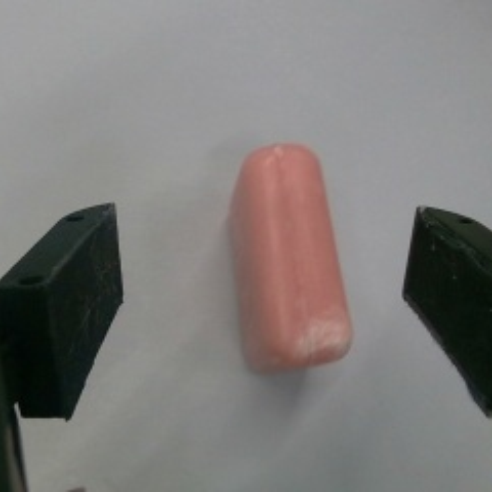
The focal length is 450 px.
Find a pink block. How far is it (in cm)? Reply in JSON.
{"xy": [298, 333], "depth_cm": 13.7}
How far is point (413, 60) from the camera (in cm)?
24.7
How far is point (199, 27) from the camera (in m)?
0.237
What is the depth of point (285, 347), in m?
0.137
